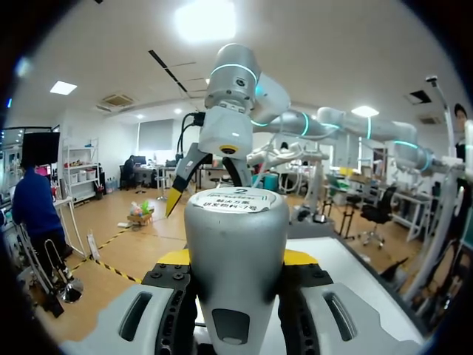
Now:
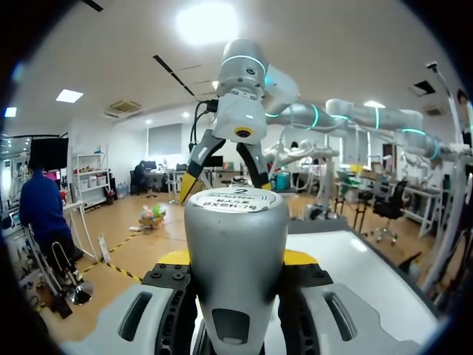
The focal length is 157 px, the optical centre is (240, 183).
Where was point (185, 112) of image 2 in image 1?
[177, 109]
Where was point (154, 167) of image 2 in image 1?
[144, 162]
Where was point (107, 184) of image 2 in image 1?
[97, 179]
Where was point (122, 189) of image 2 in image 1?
[111, 184]
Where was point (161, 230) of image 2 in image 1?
[149, 227]
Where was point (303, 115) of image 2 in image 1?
[293, 124]
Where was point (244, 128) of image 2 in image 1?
[229, 146]
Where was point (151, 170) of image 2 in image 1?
[140, 165]
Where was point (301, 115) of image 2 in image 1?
[291, 124]
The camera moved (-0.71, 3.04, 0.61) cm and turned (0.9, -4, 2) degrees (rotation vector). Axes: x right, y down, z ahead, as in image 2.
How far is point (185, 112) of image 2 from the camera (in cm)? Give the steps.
Match in image 1: (177, 109)
Lens distortion: too large to triangulate
Estimated depth ≈ 405.1 cm
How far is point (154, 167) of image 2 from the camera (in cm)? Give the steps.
Match in image 1: (144, 162)
Lens distortion: too large to triangulate
Estimated depth ≈ 484.8 cm
